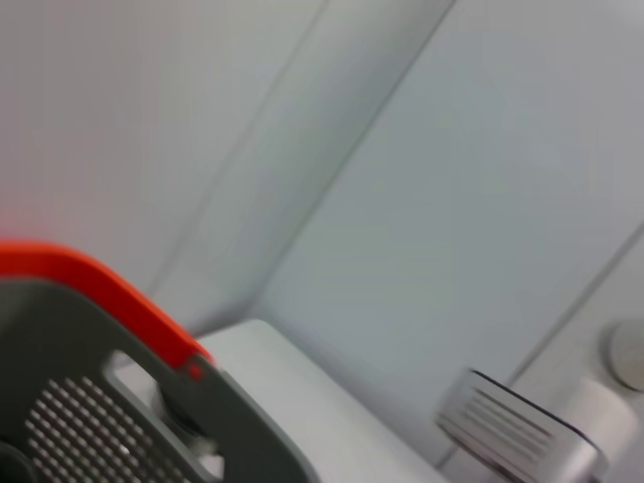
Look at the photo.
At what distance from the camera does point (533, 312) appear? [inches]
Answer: It's about 34.0in away.
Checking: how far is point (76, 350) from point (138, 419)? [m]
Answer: Straight line: 0.065m.
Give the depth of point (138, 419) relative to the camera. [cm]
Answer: 43.3cm or so.
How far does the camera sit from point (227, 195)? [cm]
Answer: The depth is 63.4cm.
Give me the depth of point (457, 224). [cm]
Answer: Maybe 88.0cm.
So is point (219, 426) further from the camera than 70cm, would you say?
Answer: no
